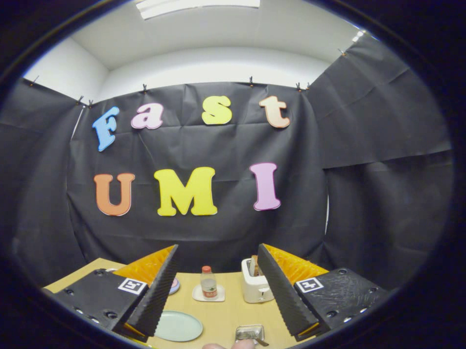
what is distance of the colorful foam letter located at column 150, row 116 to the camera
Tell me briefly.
The depth is 34.9 inches.

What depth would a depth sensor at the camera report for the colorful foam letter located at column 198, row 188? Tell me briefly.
Maybe 33.6 inches.

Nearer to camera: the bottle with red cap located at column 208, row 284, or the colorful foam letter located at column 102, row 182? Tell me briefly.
The bottle with red cap, I think.

